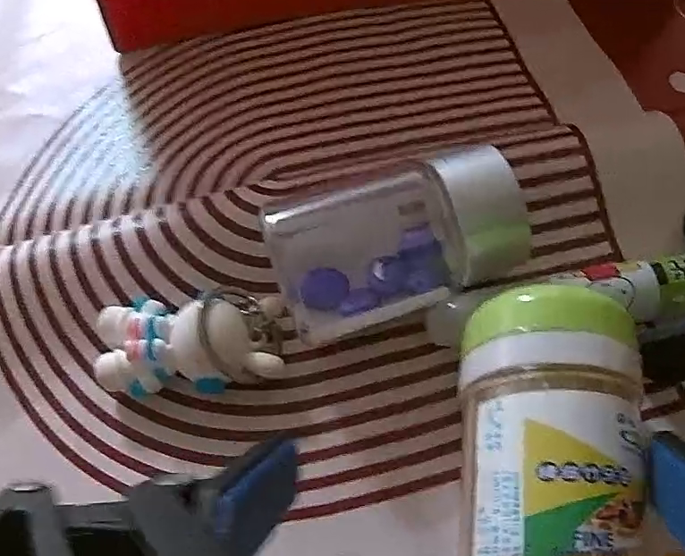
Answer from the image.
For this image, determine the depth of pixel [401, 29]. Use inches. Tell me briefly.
Roughly 10.8 in.
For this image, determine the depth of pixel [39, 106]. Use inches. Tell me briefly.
Roughly 10.7 in.
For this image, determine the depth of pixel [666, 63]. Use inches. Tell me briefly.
Roughly 9.8 in.
